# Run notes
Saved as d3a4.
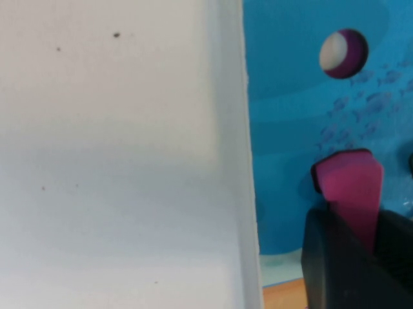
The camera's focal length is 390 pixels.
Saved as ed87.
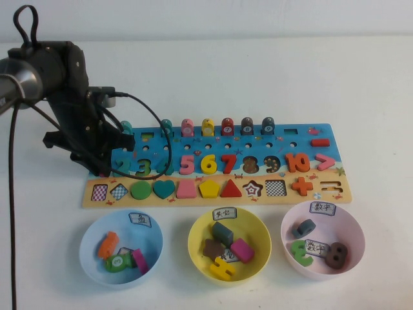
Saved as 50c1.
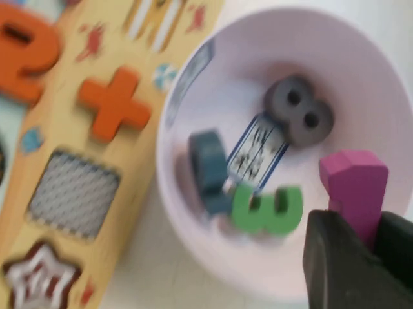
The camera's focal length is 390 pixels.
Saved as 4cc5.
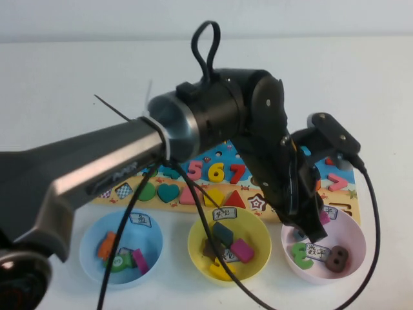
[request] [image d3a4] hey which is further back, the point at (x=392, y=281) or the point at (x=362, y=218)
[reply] The point at (x=362, y=218)
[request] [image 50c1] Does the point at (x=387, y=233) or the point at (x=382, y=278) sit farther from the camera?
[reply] The point at (x=387, y=233)
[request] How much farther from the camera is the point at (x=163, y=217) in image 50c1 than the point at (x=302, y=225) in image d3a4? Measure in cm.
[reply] 10.8 cm
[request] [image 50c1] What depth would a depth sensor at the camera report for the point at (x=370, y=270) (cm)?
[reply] 7.9 cm
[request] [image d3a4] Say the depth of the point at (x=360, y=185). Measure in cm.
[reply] 10.5 cm
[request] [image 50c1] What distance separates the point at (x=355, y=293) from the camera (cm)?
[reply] 7.0 cm
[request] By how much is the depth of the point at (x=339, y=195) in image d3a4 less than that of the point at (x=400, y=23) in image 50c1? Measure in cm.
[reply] 15.6 cm
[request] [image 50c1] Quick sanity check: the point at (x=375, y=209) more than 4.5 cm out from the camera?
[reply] Yep
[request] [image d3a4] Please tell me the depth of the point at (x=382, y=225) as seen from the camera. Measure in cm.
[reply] 10.8 cm
